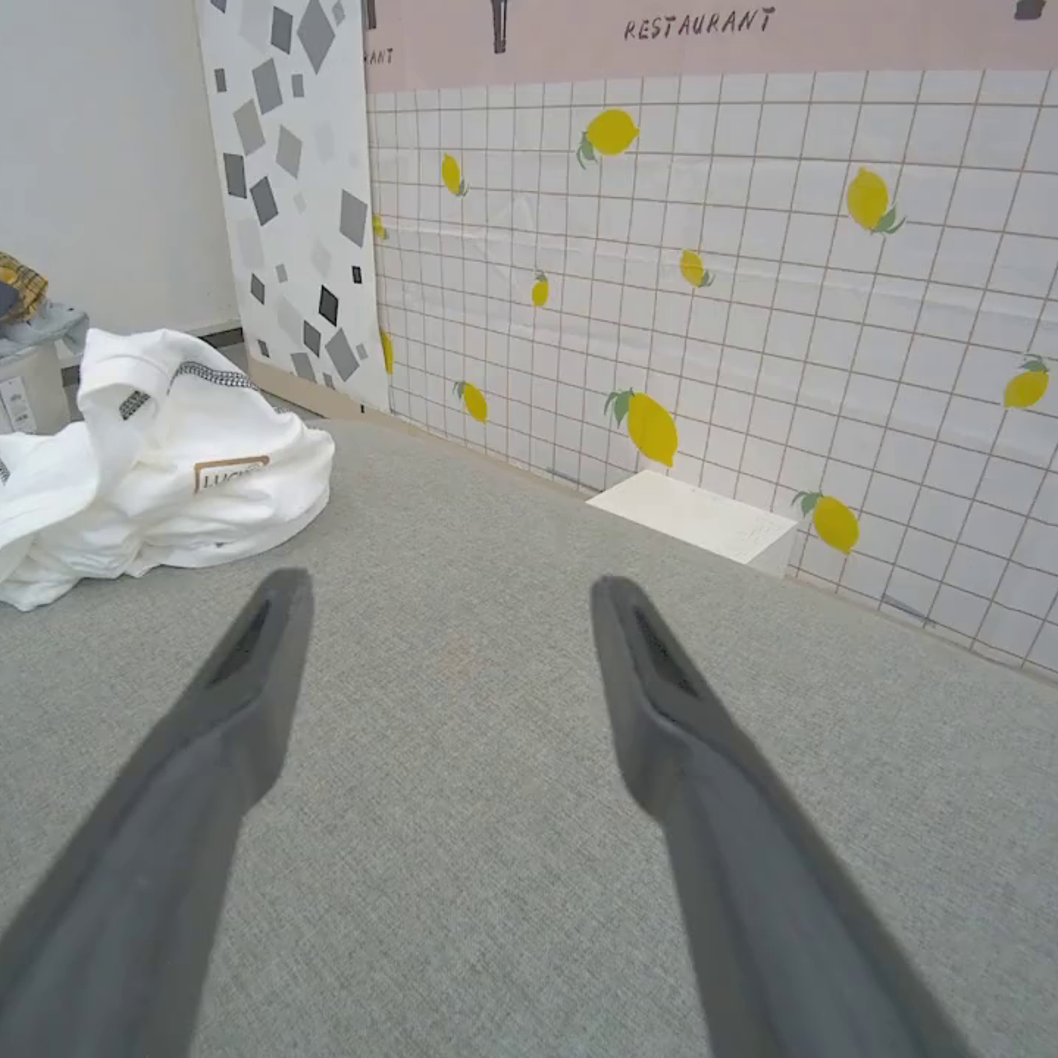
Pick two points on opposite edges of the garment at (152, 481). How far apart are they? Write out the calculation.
Actual size: about 16.8 cm
Edges: (48, 602), (244, 376)
Size in pixels = sqrt((244 - 48)^2 + (602 - 376)^2) = 299 px
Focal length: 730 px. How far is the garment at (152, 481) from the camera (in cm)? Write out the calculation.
Depth = focal length * actual size / size in pixels = 730 * 16.8 / 299 = 41.0 cm
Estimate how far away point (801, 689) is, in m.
0.319
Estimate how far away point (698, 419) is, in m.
0.943
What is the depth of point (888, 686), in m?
0.324
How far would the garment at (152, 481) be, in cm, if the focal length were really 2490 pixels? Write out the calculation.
Depth = focal length * actual size / size in pixels = 2490 * 16.8 / 299 = 139.9 cm
